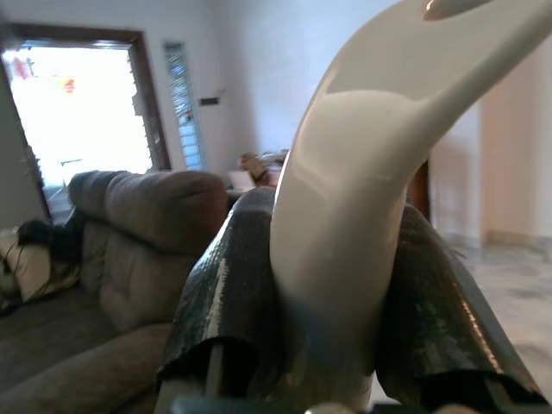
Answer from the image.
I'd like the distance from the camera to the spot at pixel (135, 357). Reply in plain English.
The z-distance from the camera to the spot at pixel (135, 357) is 0.84 meters.
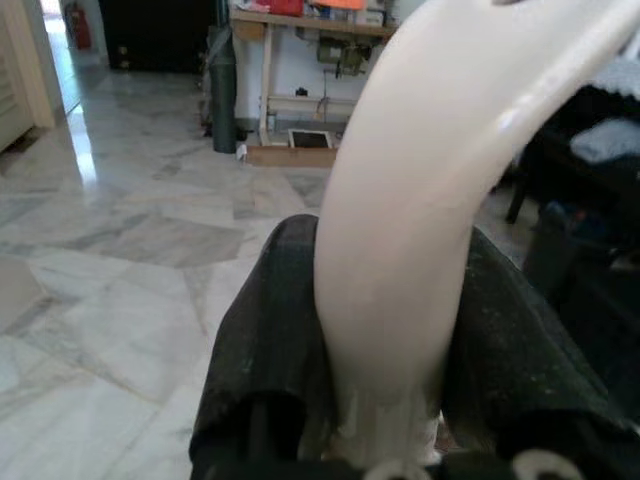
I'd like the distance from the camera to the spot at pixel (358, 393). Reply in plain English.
The z-distance from the camera to the spot at pixel (358, 393) is 0.07 meters.
